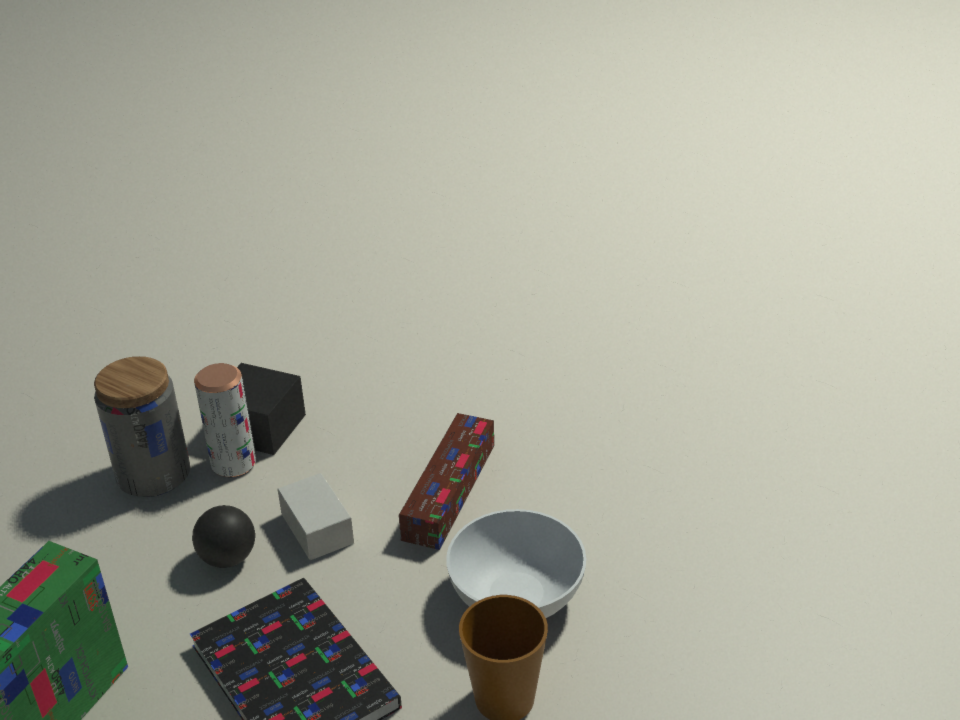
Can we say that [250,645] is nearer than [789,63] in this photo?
Yes

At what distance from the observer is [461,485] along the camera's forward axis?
1422mm

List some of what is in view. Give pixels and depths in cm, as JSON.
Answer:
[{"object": "cup", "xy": [503, 639], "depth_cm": 122.1}]

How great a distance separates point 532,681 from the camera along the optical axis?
3.853ft

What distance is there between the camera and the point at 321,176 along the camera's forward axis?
2.084m

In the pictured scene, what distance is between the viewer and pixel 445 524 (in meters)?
1.390

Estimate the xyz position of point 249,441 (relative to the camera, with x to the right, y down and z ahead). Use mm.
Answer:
(-268, 95, 1479)

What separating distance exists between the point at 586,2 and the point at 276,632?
1.784 meters

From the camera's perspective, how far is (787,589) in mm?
1329

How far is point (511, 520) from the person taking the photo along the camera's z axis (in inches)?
53.57

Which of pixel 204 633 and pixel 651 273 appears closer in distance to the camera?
pixel 204 633

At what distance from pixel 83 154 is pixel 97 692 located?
119.5 centimetres

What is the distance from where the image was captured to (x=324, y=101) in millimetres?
2314

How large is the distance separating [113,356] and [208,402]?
1.090 feet

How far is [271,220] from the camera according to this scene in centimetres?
197.3

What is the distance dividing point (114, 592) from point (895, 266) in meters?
1.156

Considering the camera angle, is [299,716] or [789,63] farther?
[789,63]

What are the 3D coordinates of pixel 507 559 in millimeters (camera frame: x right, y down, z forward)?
(29, 214, 1362)
